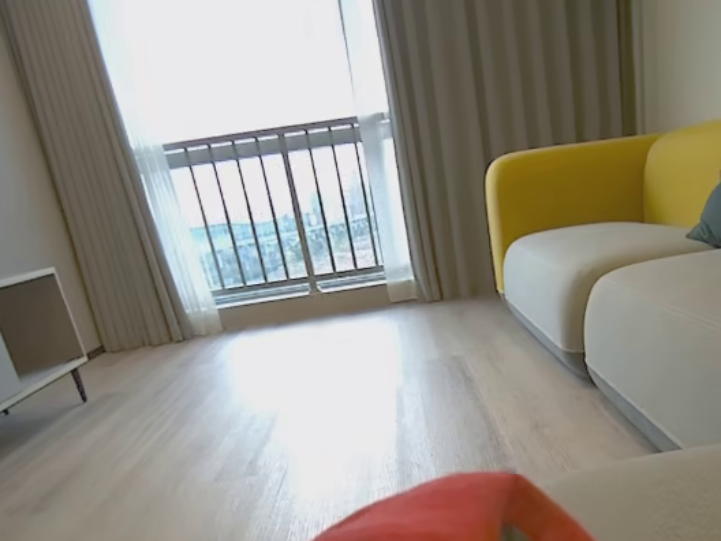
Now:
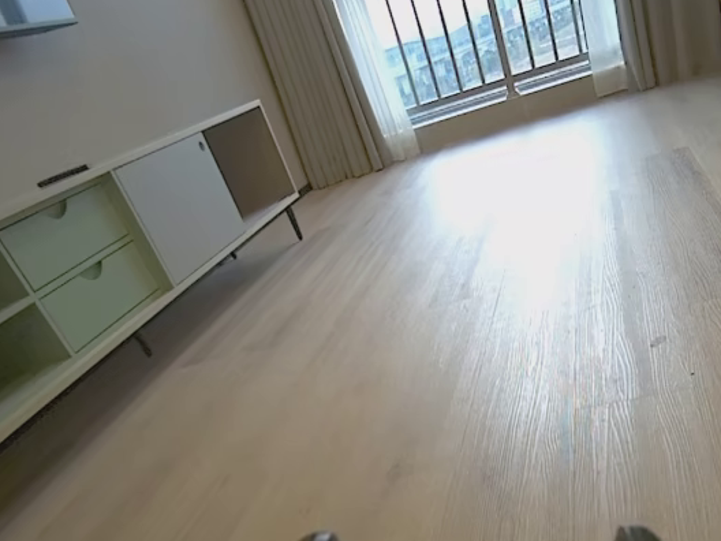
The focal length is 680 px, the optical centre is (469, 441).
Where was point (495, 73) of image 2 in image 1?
[298, 270]
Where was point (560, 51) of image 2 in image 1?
[359, 261]
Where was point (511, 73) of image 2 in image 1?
[313, 273]
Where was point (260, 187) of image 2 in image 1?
[43, 349]
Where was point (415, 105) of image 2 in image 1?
[220, 289]
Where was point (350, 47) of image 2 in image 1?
[158, 230]
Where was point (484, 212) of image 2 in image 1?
[278, 394]
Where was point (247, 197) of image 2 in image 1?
[28, 358]
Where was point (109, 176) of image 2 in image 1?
out of view
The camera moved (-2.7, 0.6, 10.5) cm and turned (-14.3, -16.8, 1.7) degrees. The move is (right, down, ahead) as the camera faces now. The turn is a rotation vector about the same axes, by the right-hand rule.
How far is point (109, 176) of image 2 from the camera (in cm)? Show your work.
Match in image 1: out of view, so can't triangulate
Depth by eye ≈ 163.3 cm
